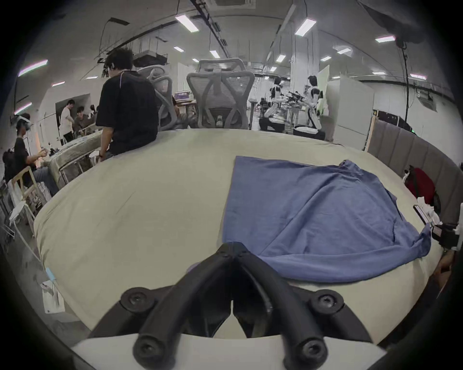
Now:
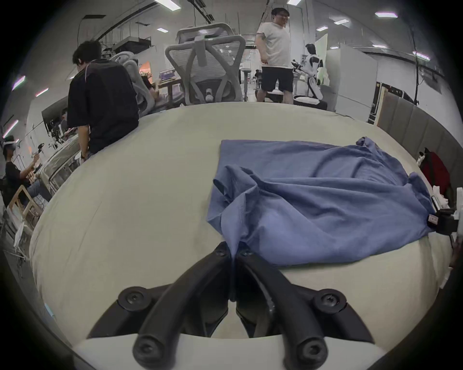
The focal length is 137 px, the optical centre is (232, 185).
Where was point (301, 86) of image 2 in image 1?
[302, 116]
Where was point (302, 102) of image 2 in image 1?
[302, 131]
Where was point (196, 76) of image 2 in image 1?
[210, 103]
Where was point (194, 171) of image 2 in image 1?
[214, 176]
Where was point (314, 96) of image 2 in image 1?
[313, 126]
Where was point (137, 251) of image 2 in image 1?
[174, 219]
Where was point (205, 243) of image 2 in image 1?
[225, 214]
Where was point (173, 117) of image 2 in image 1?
[189, 136]
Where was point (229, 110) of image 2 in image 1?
[237, 136]
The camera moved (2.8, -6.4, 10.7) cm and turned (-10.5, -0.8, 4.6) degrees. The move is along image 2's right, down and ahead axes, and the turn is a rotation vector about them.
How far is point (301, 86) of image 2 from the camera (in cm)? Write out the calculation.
In image 1: (302, 116)
Lens distortion: too large to triangulate
Depth ≈ 244.6 cm
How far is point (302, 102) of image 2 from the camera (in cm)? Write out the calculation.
In image 1: (302, 131)
Lens distortion: too large to triangulate
Depth ≈ 209.9 cm
